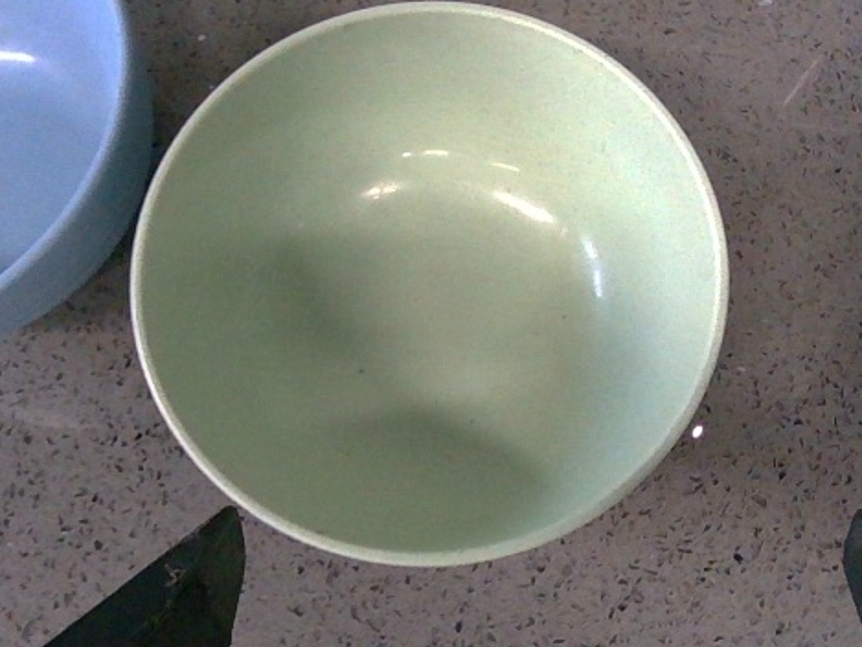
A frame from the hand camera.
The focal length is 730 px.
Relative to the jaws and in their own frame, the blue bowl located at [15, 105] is 152 mm to the left, 26 mm up and 163 mm forward.
